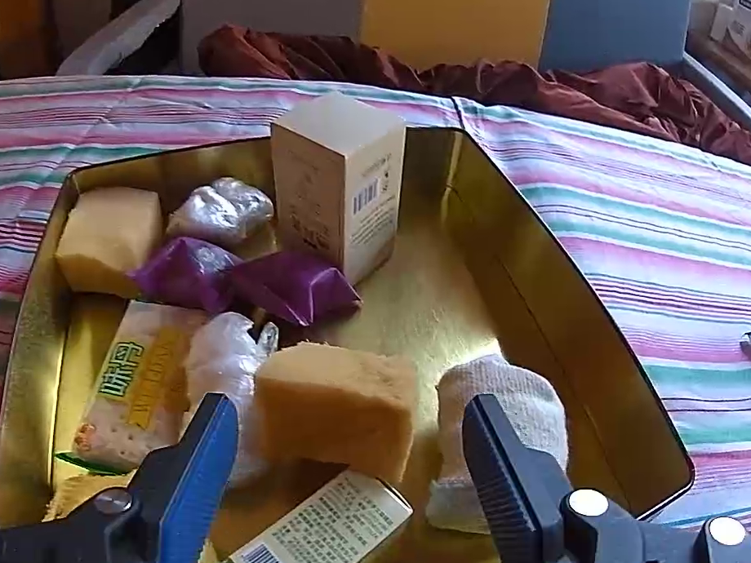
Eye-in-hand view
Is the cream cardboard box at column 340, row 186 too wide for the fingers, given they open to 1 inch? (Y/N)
Y
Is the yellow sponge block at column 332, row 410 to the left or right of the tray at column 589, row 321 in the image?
Left
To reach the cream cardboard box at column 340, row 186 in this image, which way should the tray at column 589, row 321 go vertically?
Up
